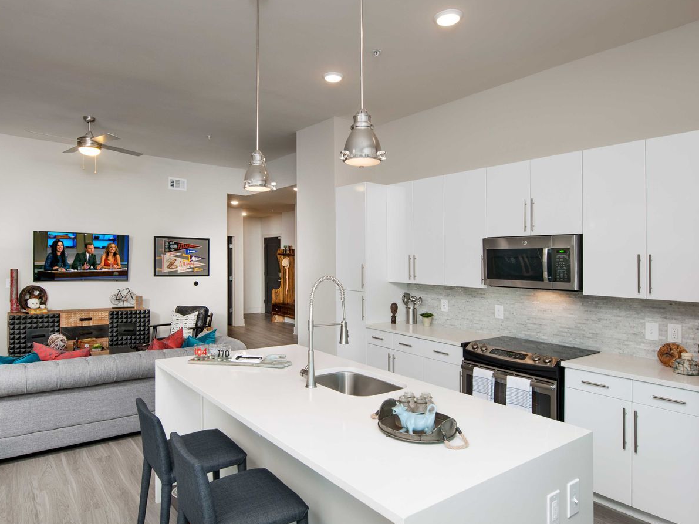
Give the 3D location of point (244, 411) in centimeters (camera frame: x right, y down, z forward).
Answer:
(-44, 61, 198)

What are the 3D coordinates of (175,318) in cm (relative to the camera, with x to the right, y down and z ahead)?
(-265, 84, 716)

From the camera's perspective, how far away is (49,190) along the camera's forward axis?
21.0 ft

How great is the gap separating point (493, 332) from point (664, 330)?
52.6 inches

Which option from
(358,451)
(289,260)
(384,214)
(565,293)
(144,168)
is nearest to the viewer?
(358,451)

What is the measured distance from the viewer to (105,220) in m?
6.94

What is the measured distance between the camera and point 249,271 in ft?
39.9

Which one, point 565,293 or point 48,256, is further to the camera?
point 48,256

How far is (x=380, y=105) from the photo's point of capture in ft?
15.8

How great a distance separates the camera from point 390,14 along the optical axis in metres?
3.04

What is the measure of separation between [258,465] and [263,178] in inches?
65.7

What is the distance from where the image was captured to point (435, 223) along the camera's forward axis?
4496 millimetres

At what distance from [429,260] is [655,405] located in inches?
82.7

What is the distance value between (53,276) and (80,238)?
2.06 ft

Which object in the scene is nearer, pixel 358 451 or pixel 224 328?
pixel 358 451

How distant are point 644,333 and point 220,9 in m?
3.54

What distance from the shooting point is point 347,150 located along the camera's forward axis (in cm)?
220

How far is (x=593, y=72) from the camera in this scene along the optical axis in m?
3.73

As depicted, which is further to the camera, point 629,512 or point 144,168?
point 144,168

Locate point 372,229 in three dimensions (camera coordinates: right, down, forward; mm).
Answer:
(219, -334, 4895)

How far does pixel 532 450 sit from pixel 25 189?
696 centimetres

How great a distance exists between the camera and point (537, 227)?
12.2 feet

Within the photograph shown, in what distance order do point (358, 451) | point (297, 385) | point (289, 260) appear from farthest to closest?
1. point (289, 260)
2. point (297, 385)
3. point (358, 451)
